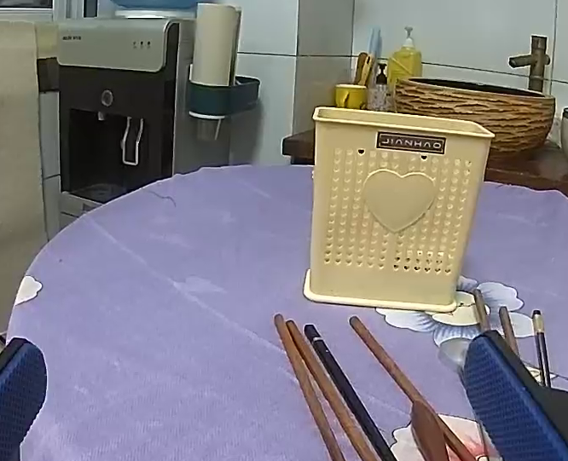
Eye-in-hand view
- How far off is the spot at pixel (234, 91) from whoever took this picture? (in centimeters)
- approximately 103.9 centimeters
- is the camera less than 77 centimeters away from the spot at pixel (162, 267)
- yep
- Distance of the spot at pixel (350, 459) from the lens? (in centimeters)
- approximately 26.7 centimeters
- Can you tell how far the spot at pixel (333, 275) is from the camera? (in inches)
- approximately 17.0 inches
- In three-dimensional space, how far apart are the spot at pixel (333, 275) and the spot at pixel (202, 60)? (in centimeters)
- approximately 70.6 centimeters
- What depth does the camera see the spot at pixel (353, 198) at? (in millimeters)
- approximately 405 millimeters
